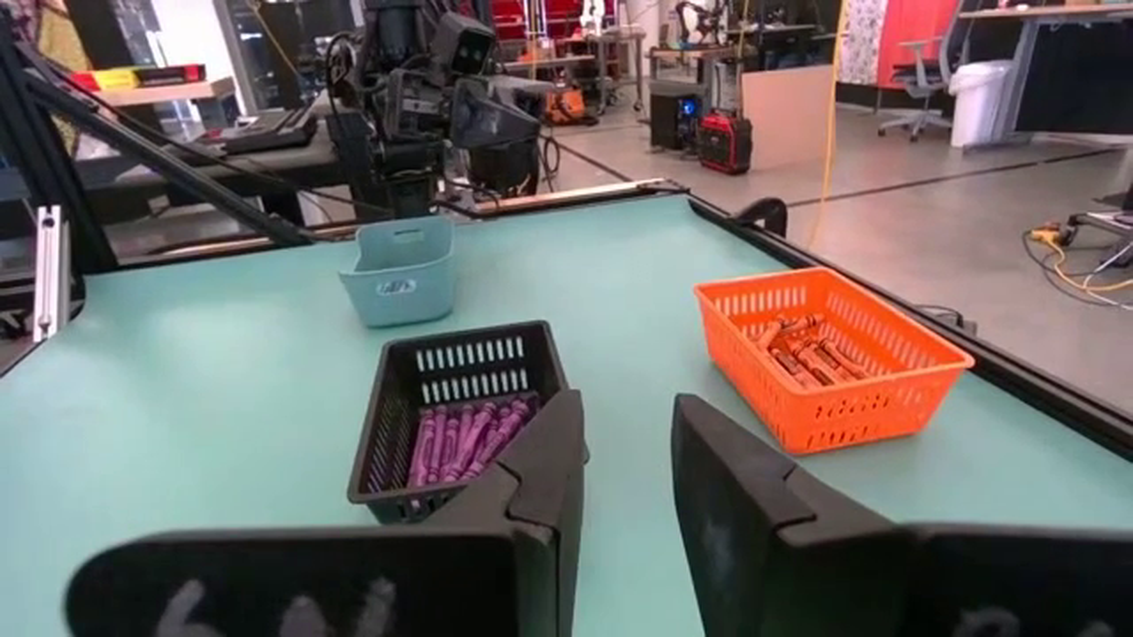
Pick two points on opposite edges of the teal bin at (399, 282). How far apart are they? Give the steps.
Real span ≈ 9.8 cm
Edge pixels: (342, 279), (453, 265)
Span in pixels = √((453 − 342)² + (279 − 265)²) = 112 px
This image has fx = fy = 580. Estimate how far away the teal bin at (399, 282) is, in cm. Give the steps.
Depth = focal length × real span / span in pixels = 580 × 9.8 / 112 = 50.8 cm
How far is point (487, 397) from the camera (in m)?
0.407
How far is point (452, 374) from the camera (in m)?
0.400
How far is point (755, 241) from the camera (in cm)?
66.0
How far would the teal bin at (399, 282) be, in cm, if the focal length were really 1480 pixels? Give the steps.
Depth = focal length × real span / span in pixels = 1480 × 9.8 / 112 = 129.5 cm
